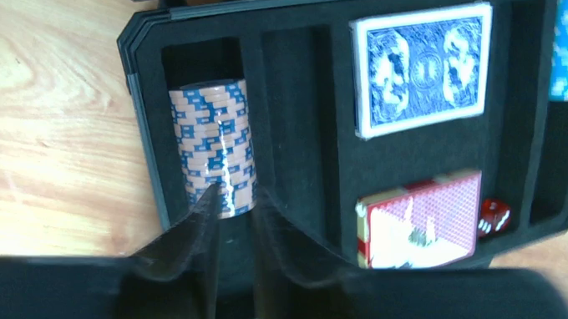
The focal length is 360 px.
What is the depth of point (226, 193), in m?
0.18
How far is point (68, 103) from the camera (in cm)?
21.4
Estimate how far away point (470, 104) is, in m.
0.22
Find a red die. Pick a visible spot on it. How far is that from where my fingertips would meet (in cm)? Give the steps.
Where the fingertips would meet: pixel (237, 191), depth ≈ 14.9 cm
Red die: pixel (495, 212), depth ≈ 27.7 cm
Forward = object depth - fingertip depth = 27.7 - 14.9 = 12.8 cm
Right of the fingertips ≈ 19.9 cm
Down from the fingertips ≈ 3.1 cm
Total distance = √(forward² + right² + down²) = √(12.8² + 19.9² + 3.1²) = 23.9 cm
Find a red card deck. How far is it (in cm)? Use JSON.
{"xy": [417, 219], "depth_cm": 23.3}
